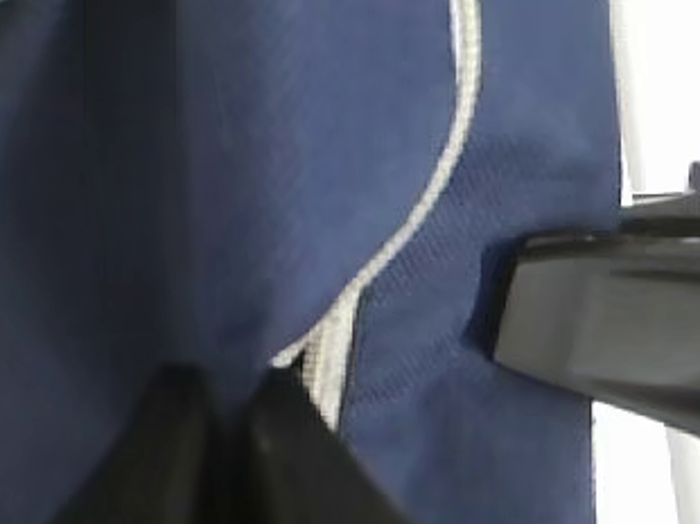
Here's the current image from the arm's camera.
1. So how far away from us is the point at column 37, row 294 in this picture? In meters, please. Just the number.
0.122
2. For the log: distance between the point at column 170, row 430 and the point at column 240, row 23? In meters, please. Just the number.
0.039
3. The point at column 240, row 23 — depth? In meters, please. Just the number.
0.106
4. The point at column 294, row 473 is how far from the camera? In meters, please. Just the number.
0.094
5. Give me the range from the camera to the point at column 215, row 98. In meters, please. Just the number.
0.108
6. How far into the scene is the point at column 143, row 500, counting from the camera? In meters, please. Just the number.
0.087
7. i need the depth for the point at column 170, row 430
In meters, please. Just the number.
0.099
